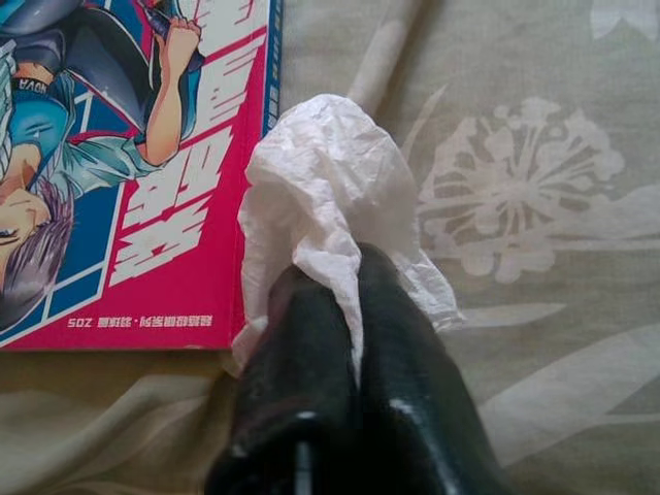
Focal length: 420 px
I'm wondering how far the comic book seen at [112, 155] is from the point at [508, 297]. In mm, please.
137 mm
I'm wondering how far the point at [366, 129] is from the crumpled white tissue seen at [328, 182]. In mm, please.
27 mm
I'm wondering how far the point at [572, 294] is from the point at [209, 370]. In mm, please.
107 mm
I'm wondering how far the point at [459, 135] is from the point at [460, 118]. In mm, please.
7 mm
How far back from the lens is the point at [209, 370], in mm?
125 mm
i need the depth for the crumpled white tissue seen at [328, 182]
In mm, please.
105 mm
